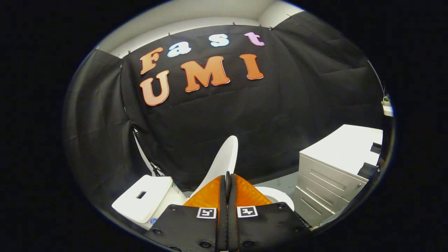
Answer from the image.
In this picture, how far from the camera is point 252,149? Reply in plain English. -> 100.4 cm or so.
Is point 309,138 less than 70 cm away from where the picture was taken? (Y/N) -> N
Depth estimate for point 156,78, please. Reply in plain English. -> Depth: 81.2 cm.
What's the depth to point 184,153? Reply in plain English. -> Close to 102.7 cm.
